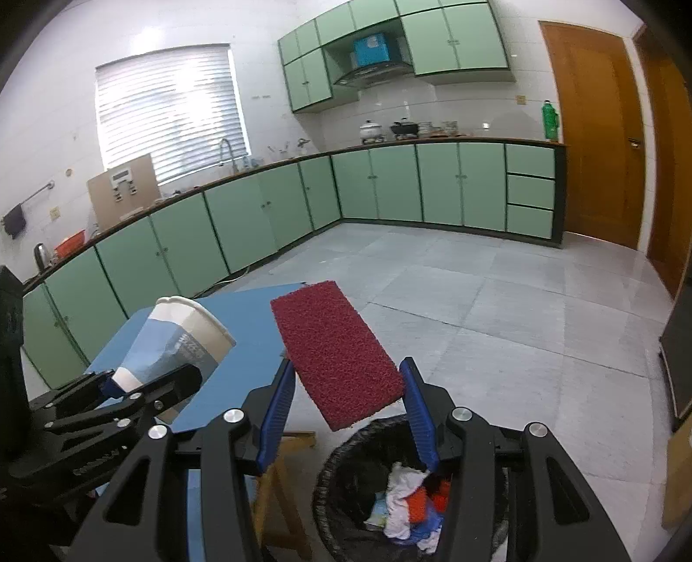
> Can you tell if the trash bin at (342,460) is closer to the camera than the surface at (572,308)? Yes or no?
Yes
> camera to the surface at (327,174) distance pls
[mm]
Around 2459 mm
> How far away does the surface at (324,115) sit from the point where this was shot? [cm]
Around 278.1 cm
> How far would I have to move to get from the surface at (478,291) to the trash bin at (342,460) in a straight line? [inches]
Around 44.6 in
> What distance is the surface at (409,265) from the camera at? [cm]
Around 162.5 cm
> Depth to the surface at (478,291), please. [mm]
Around 1249 mm
